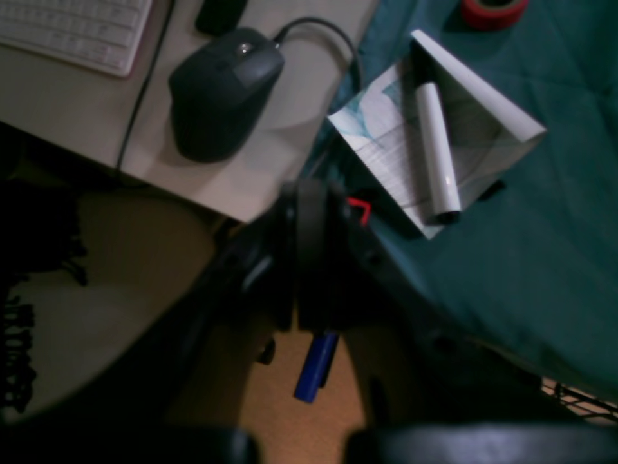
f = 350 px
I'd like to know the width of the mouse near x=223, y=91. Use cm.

It measures about 7.2 centimetres.

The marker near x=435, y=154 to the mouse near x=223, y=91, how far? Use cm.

Roughly 16.4 centimetres.

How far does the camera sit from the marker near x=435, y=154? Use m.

That's 0.244 metres.

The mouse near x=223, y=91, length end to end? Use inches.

I'd say 4.6 inches.

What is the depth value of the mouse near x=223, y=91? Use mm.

Maybe 265 millimetres.

